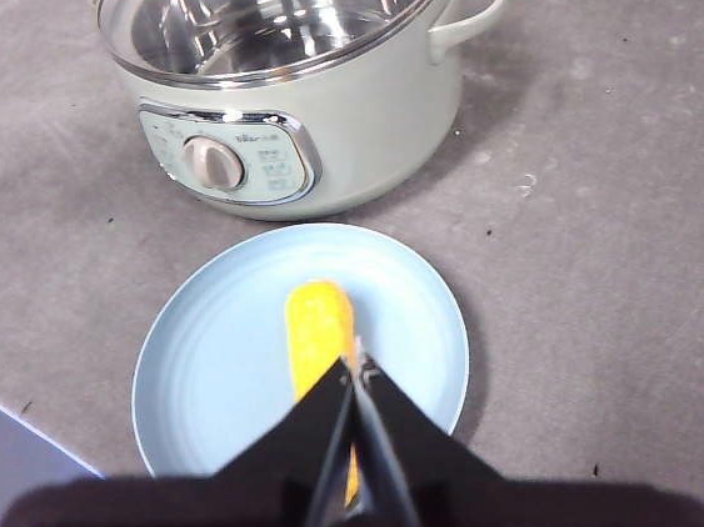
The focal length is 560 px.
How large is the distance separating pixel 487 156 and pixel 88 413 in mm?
333

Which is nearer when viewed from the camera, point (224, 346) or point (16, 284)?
point (224, 346)

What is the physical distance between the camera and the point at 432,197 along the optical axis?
1.377 feet

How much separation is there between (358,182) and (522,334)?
0.472ft

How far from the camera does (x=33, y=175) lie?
51.4 cm

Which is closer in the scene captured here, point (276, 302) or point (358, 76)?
point (358, 76)

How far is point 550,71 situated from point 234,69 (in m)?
0.27

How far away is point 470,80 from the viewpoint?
0.49m

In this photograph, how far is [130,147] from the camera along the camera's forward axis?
514mm

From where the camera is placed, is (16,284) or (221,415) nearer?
(221,415)

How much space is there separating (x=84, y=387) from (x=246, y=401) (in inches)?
4.60

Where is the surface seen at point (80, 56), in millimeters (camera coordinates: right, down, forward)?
(-297, -227, 622)

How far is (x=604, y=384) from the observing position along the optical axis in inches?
12.53

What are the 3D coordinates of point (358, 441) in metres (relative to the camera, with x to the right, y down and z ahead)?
(0.001, 0.036, 0.114)

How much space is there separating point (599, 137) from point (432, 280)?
0.18 metres

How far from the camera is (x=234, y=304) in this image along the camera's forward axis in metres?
0.39

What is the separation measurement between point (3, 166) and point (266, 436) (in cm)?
55.0

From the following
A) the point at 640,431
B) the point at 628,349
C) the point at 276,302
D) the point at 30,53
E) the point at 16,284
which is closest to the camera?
the point at 640,431

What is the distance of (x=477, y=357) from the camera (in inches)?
13.44

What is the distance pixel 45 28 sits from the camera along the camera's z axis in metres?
0.67

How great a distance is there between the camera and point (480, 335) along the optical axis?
1.146 ft

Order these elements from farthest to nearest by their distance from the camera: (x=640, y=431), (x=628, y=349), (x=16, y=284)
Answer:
(x=16, y=284) > (x=628, y=349) > (x=640, y=431)

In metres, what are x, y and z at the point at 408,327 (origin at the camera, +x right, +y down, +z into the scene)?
(0.035, 0.041, 0.354)
